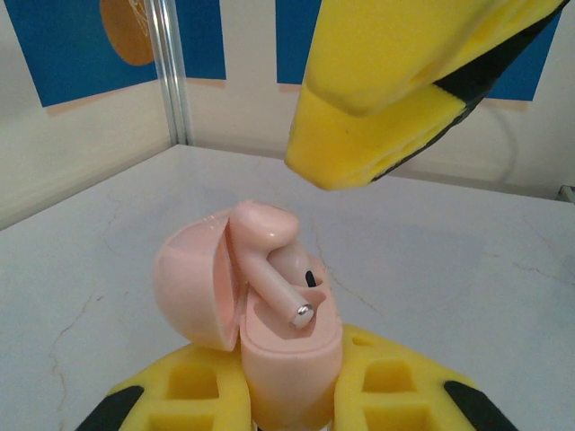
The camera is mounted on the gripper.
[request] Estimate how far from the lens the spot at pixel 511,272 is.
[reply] 15 inches
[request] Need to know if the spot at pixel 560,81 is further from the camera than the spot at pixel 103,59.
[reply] no
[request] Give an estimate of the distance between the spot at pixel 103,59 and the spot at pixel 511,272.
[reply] 27 inches
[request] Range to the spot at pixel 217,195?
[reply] 21 inches
